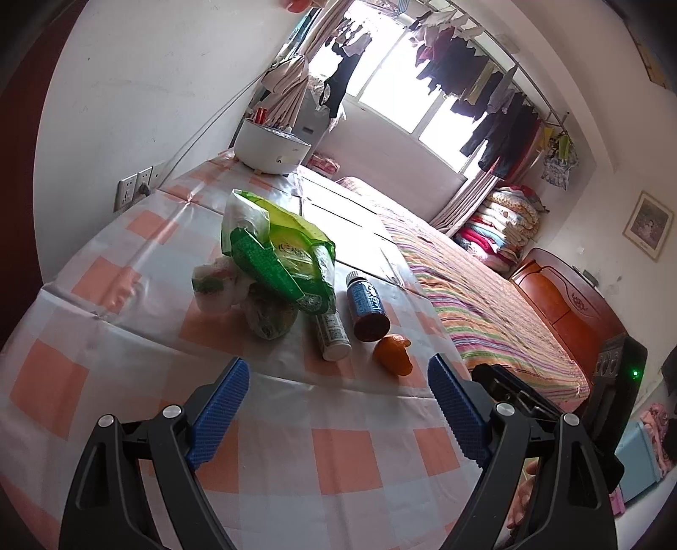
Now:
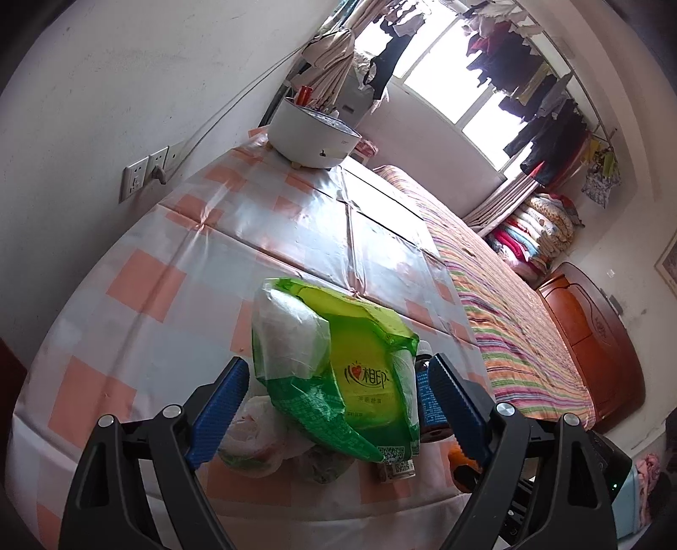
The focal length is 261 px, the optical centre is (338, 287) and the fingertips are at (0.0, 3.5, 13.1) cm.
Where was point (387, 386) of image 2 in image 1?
[307, 259]
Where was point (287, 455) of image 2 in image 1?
[237, 295]
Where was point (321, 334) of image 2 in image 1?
[259, 213]
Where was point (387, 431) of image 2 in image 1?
[308, 284]
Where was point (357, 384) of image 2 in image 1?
[286, 252]
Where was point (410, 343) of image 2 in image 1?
[328, 246]
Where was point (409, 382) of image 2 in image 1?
[325, 262]
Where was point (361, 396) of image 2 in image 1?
[288, 258]
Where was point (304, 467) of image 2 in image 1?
[252, 315]
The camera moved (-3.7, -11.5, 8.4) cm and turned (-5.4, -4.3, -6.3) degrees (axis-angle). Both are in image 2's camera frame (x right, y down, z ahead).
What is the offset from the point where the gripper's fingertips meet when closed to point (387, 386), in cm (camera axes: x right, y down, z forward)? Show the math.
Same point in image 1: (307, 259)
Lens distortion: small
Without the rotation = (307, 259) rotated by (5.4, 4.3, 6.3) degrees = (331, 232)
Disparity in y = 232 − 386 = -154 px
Pixels from centre = 232 − 287 = -55 px
Depth = (focal length × move down − pixels from centre × move ahead) ÷ disparity = (261 × (-11.5) − (-55) × 8.4) ÷ (-154) = (-3001.5 − (-462)) ÷ (-154) = -2539.5 ÷ (-154) = 16.5 cm
Right of the camera ≈ 3.3 cm
Down from the camera ≈ 6.7 cm
From the fingertips = (right, down, depth) − fingertips = (3.3, 6.7, 16.5) − (0.0, 3.5, 13.1) = (3.3, 3.2, 3.4) cm
Would the fingertips close on that exact spot? no
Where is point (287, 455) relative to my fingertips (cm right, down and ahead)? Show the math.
Same point in image 1: (237, 295)
Lens distortion: too large to triangulate
Estimated depth ≈ 11.2 cm
Right of the camera ≈ -2.6 cm
Down from the camera ≈ 8.7 cm
From the fingertips = (right, down, depth) − fingertips = (-2.6, 8.7, 11.2) − (0.0, 3.5, 13.1) = (-2.6, 5.2, -1.9) cm
Would the fingertips close on that exact spot? no
